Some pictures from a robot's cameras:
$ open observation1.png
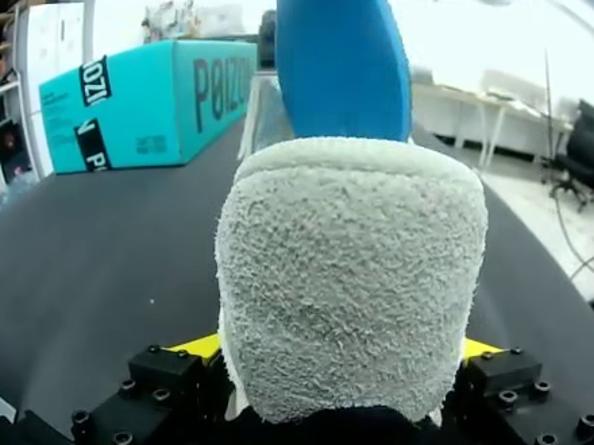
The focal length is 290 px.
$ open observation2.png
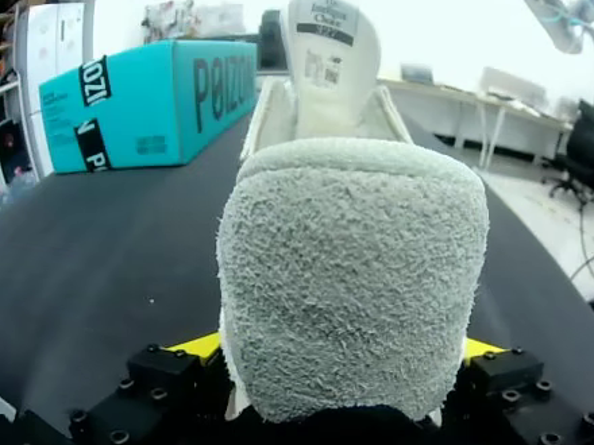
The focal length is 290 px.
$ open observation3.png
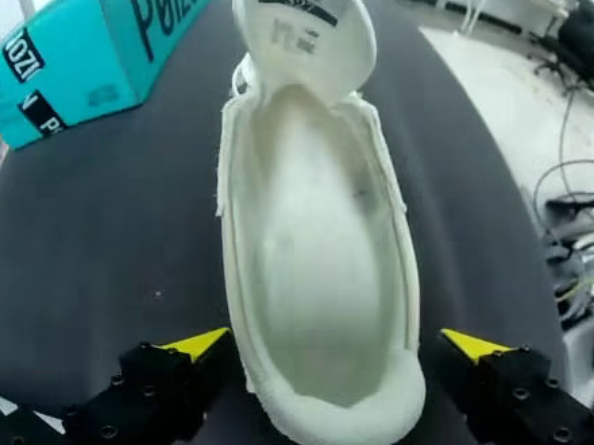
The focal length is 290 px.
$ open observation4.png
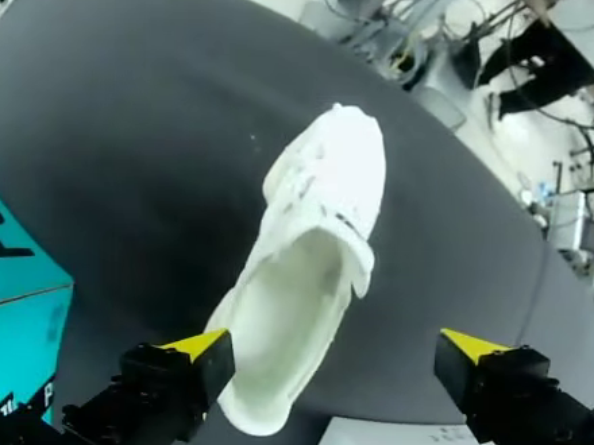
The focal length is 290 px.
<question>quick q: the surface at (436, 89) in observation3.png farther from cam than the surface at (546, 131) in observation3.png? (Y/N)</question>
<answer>N</answer>
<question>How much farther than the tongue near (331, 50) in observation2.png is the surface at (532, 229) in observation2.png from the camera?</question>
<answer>56.2 inches</answer>
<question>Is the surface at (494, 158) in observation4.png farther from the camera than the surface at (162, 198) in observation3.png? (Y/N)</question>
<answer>Y</answer>
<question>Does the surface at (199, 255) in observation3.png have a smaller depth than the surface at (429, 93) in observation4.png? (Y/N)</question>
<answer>Y</answer>
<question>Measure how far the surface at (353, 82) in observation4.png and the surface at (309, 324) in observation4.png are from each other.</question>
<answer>10.9 inches</answer>
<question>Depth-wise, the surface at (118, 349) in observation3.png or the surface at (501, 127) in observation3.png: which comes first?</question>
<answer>The surface at (118, 349) in observation3.png</answer>
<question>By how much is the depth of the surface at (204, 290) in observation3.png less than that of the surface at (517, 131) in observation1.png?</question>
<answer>97.0 inches</answer>
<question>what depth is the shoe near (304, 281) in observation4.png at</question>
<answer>7.7 inches</answer>
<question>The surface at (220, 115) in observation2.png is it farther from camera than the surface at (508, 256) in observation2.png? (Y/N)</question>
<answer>Y</answer>
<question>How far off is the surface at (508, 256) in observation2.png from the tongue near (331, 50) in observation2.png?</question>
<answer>8.4 inches</answer>
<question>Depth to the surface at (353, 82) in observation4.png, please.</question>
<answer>12.4 inches</answer>
